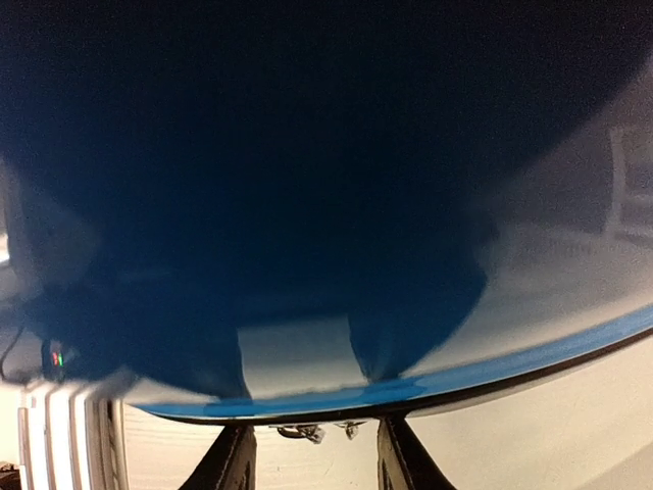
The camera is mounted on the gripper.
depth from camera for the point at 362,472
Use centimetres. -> It's about 17.8 cm away.
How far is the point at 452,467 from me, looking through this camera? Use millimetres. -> Looks like 172 mm.
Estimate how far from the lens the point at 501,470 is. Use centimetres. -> The point at 501,470 sits about 16.5 cm away.
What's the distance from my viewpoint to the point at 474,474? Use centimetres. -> It's roughly 16.7 cm from the lens.
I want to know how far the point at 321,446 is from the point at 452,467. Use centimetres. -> It's about 8.1 cm.
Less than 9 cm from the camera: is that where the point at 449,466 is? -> No
